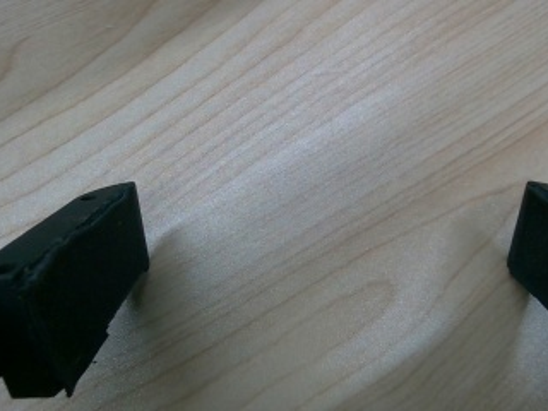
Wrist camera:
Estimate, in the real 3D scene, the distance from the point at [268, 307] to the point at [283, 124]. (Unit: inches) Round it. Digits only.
2
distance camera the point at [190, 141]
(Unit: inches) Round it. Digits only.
4
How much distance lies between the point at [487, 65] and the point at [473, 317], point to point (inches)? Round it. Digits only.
3
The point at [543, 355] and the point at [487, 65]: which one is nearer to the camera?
point at [543, 355]
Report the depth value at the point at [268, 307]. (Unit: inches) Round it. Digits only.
4
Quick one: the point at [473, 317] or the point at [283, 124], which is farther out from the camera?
point at [283, 124]
